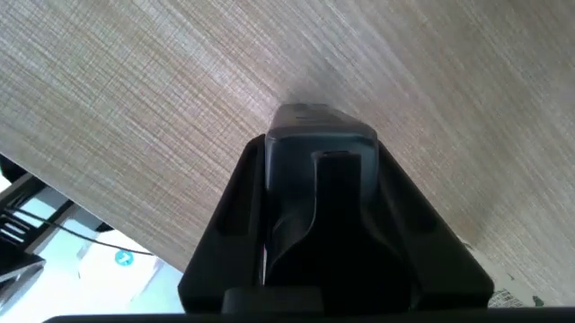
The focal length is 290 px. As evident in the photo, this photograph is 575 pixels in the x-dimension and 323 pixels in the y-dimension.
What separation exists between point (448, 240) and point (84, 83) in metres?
0.183

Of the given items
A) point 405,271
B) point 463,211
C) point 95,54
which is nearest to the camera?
point 405,271

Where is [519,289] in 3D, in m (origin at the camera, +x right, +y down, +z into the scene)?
(0.181, 0.099, 0.223)

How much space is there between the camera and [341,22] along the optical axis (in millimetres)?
164

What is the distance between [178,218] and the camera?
0.182 metres

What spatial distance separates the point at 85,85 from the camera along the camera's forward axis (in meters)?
0.158

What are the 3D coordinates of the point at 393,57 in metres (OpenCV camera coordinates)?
(0.063, -0.061, 0.171)

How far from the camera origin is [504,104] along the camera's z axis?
0.185 metres

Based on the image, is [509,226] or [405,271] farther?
[509,226]

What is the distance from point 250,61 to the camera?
164 mm

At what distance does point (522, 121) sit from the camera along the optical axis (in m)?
0.189

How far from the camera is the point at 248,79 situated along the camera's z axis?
16.6 cm

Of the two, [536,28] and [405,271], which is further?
[536,28]

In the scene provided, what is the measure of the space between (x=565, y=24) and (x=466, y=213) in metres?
0.131

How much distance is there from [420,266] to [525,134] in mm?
180

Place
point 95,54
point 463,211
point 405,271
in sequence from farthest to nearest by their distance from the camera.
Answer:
point 463,211 > point 95,54 > point 405,271

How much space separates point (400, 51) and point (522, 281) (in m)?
0.200

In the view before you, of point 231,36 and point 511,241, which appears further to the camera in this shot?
point 511,241

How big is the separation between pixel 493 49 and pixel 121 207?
24.5cm

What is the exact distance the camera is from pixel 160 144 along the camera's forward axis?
0.169 m

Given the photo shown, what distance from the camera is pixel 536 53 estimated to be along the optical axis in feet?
0.586

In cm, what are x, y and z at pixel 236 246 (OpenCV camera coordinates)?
(-1.3, 2.2, 7.6)

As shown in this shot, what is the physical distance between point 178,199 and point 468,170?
18.9 cm
